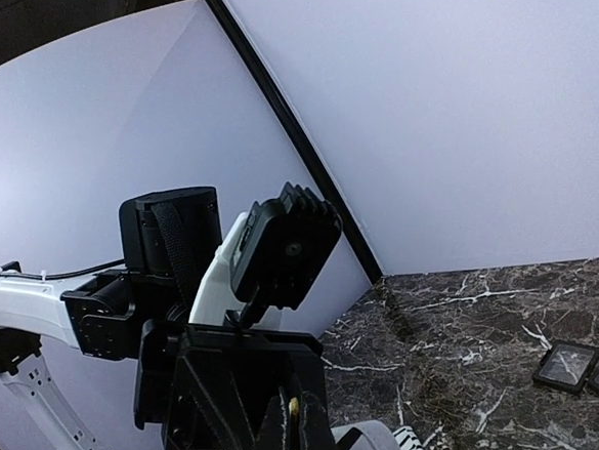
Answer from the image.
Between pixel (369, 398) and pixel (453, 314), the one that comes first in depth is pixel (369, 398).
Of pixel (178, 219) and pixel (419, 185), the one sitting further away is pixel (419, 185).
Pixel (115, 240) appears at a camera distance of 64.4 centimetres.
